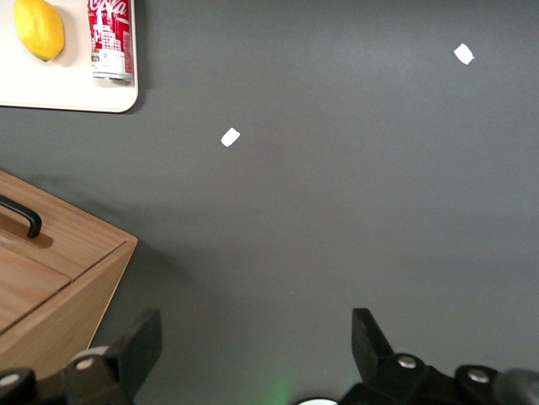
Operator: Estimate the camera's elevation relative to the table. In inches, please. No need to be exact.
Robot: 21
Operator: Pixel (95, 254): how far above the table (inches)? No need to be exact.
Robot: 4
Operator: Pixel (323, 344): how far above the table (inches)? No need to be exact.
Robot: 0
